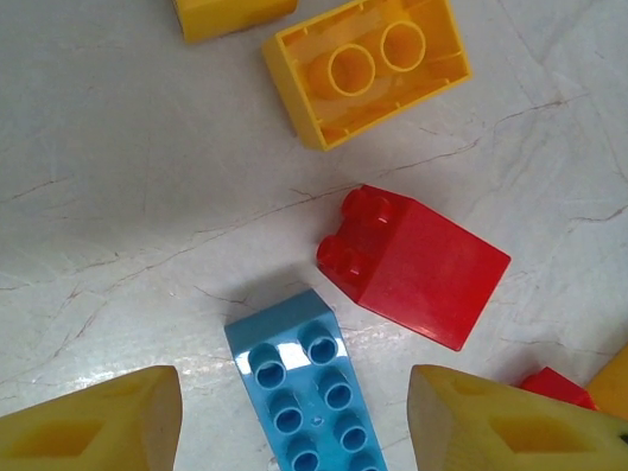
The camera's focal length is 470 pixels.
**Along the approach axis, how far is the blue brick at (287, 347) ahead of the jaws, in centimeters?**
3.5 centimeters

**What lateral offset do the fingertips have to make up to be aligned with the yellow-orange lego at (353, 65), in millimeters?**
right 16 millimeters

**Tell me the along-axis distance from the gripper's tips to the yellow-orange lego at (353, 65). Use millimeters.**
60 millimeters

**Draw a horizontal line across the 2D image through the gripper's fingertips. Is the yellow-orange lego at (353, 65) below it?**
no

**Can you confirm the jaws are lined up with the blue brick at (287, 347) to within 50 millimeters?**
yes

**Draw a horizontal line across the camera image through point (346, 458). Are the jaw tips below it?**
no

